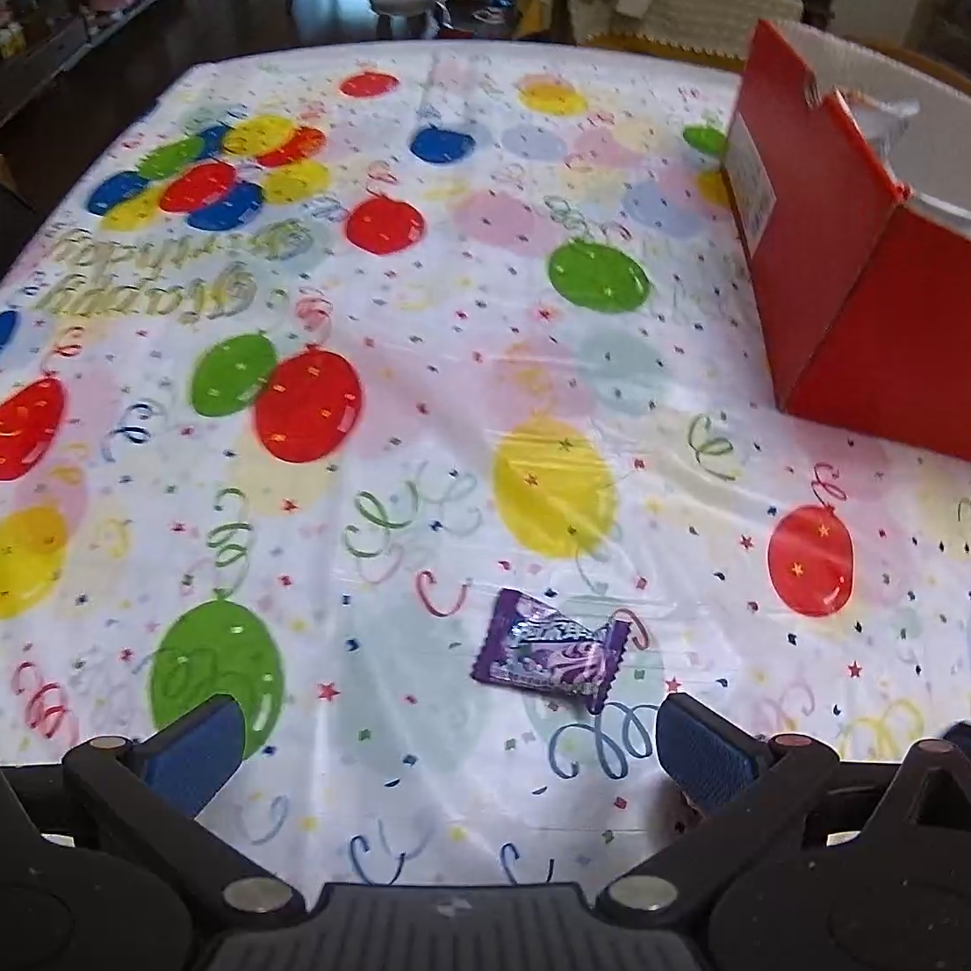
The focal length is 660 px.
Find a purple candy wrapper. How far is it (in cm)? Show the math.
Pixel: (551, 650)
Endpoints: (487, 630), (619, 667)
Size in pixels = √((619 − 487)² + (667 − 630)²) = 137 px
Physical size ≈ 4.1 cm
Depth = focal length × physical size / size in pixels = 660 × 4.1 / 137 = 19.8 cm
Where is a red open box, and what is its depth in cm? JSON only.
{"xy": [942, 311], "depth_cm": 16.4}
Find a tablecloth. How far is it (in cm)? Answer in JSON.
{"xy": [371, 486], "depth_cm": 21.5}
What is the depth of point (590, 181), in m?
0.306
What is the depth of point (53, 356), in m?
0.246
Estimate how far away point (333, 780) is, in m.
0.172
